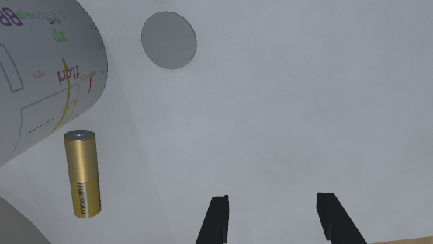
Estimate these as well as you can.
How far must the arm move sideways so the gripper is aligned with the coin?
4.9 cm left
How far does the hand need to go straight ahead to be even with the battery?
2.0 cm
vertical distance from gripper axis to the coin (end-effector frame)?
6.8 cm up
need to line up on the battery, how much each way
9.9 cm left / 0.3 cm up
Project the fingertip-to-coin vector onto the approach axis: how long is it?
3.5 cm
